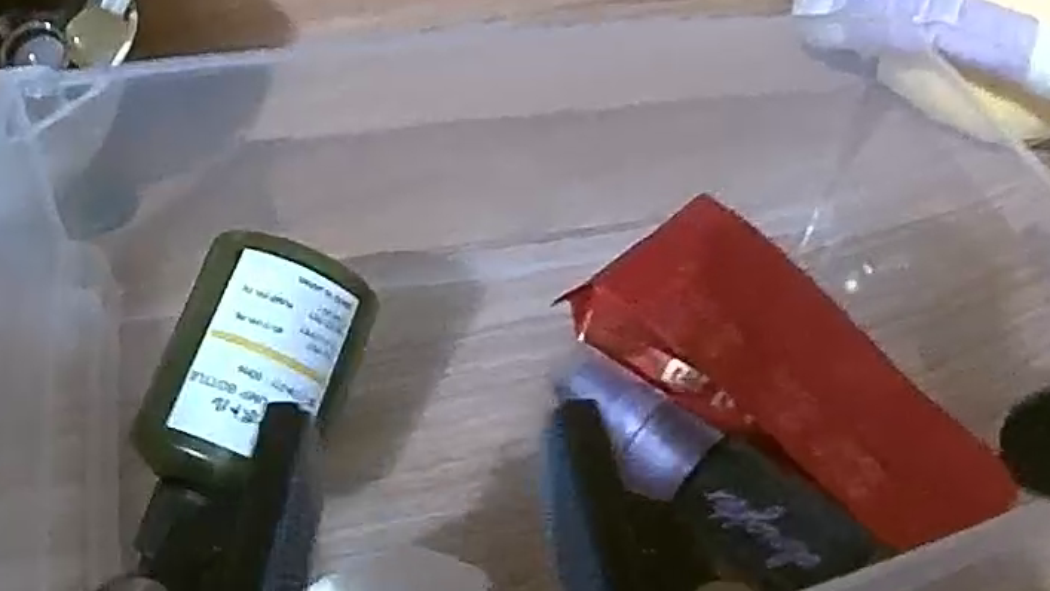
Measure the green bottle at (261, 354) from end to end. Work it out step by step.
Real size ≈ 5.5 cm
Endpoints: (204, 488), (308, 247)
Size in pixels = √((308 - 204)² + (488 - 247)²) = 262 px
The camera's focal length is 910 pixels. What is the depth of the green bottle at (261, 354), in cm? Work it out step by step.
Distance = focal length · real size / size in pixels = 910 · 5.5 / 262 = 19.1 cm
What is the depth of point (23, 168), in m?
0.198
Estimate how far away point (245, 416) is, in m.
0.173
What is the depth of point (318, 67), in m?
0.218
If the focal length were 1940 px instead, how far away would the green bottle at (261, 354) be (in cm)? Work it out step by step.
Distance = focal length · real size / size in pixels = 1940 · 5.5 / 262 = 40.7 cm
